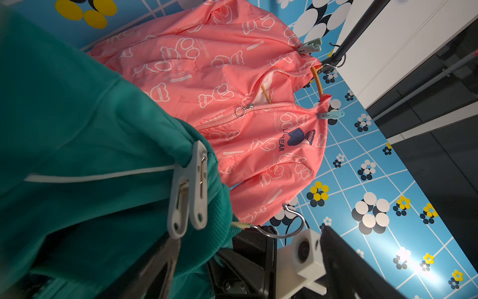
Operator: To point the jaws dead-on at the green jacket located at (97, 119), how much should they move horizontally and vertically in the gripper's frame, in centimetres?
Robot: left 7.7 cm, then up 5.8 cm
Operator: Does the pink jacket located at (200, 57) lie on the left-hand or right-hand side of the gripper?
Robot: left
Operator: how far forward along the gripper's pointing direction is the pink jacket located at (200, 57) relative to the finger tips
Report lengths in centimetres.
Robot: 28.9 cm
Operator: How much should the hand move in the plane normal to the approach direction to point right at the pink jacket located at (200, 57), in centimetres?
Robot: left 8.9 cm, then up 7.6 cm
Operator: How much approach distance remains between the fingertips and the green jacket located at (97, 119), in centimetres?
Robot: 1.9 cm
